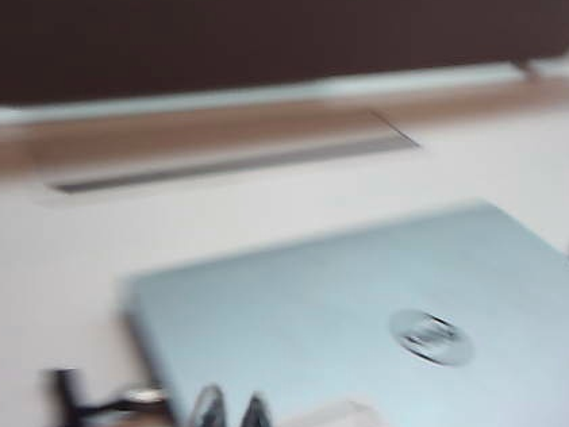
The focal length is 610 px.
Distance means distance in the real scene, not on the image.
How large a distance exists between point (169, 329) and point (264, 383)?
0.067 metres

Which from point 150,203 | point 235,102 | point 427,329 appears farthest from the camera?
point 235,102

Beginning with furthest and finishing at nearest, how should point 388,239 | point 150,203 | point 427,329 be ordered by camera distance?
point 150,203
point 388,239
point 427,329

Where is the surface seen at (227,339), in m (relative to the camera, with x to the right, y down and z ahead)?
(-0.033, 0.073, 0.364)

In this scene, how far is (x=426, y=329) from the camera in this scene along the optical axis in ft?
1.282

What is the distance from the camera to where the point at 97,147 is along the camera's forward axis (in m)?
0.580

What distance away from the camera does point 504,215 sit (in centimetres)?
51.9

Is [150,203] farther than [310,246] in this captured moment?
Yes

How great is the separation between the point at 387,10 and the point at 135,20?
295 mm

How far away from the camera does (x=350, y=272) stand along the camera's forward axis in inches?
16.90

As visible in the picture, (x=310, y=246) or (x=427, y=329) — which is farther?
(x=310, y=246)

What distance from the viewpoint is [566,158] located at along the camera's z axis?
0.673 m

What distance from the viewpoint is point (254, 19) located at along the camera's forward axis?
63.7 centimetres

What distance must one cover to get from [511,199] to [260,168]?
242 millimetres

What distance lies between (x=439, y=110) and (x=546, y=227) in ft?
0.836

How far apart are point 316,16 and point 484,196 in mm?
269

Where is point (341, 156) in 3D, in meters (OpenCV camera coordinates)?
(0.058, -0.059, 0.621)

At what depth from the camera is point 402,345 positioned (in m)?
0.376

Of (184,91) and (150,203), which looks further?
(184,91)

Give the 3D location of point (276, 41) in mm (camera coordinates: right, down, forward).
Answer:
(-9, -190, 665)

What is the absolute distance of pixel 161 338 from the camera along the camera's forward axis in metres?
0.359

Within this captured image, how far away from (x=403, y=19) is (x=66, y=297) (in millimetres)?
514

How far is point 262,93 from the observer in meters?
0.739
